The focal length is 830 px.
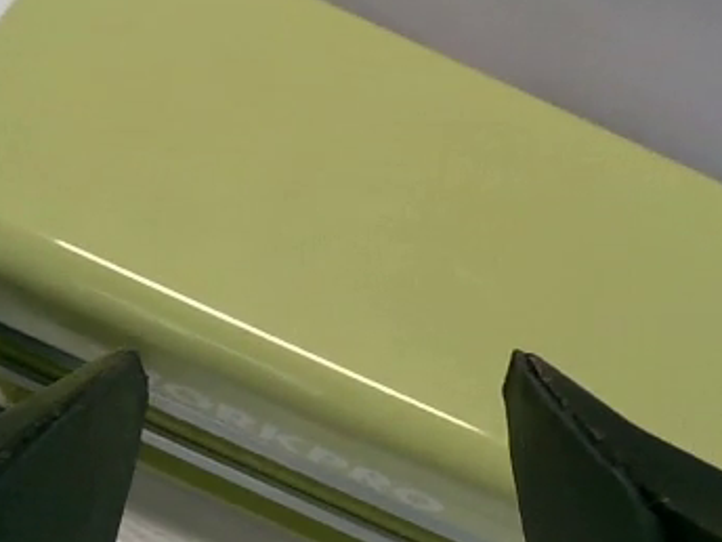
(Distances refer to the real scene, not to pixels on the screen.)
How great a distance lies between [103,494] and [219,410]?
0.487 ft

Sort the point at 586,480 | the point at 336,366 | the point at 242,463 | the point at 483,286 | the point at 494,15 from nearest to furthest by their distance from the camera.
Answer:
the point at 586,480, the point at 336,366, the point at 483,286, the point at 242,463, the point at 494,15

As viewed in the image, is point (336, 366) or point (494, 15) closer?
point (336, 366)

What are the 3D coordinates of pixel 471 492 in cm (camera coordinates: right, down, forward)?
(3.3, 6.6, 24.6)

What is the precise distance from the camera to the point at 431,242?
0.264 metres

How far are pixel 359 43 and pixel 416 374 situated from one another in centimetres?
12.4

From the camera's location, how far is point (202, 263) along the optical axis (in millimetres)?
246

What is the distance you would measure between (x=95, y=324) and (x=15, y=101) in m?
0.075

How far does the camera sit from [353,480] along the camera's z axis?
283 mm

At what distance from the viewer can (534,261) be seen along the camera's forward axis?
26.9cm

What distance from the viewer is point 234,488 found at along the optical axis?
0.398 metres

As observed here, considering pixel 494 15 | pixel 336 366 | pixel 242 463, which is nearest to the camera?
pixel 336 366

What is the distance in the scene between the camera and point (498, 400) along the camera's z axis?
0.806 ft

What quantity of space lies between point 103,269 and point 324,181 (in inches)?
2.92

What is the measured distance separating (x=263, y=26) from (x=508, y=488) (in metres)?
0.175

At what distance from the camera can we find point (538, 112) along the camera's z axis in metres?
0.297

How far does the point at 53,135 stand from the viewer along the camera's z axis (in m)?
0.253

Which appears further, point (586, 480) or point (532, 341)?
point (532, 341)

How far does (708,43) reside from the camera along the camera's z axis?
470 millimetres

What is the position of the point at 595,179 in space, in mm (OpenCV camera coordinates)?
(82, -32, 289)

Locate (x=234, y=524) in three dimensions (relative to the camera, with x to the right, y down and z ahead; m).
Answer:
(-0.064, 0.128, 0.412)

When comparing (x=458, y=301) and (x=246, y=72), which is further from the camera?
(x=246, y=72)
